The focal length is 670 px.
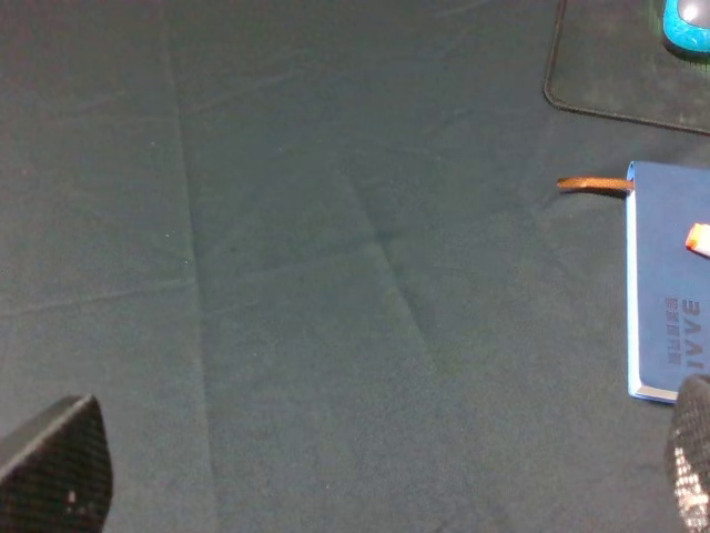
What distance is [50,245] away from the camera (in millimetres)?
417

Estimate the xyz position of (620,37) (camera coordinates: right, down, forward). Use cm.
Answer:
(19.6, -17.5, 51.2)

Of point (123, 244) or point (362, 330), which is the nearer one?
point (362, 330)

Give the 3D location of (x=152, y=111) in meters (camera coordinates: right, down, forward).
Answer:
(-0.146, -0.111, 0.474)

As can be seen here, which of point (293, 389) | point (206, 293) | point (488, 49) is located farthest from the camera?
point (488, 49)

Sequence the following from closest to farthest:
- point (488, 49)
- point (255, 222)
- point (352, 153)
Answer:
point (255, 222) < point (352, 153) < point (488, 49)

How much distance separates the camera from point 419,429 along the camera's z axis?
354mm

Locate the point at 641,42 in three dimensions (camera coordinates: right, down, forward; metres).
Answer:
(0.210, -0.170, 0.509)

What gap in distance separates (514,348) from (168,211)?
0.230m

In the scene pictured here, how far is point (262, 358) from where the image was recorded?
0.376 metres

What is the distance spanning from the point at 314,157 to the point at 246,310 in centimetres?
12.2

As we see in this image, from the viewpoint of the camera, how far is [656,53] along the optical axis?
0.503 metres

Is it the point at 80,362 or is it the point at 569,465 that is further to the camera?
the point at 80,362

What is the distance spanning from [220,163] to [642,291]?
0.901ft

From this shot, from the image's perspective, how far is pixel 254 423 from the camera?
1.169 feet

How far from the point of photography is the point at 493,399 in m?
0.363

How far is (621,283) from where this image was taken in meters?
0.401

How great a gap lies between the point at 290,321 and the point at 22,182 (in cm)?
20.6

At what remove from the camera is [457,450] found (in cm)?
34.8

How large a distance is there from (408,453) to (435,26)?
0.331m

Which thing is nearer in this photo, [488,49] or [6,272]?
[6,272]

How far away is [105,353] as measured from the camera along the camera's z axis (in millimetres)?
378

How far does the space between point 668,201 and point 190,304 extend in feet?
0.969
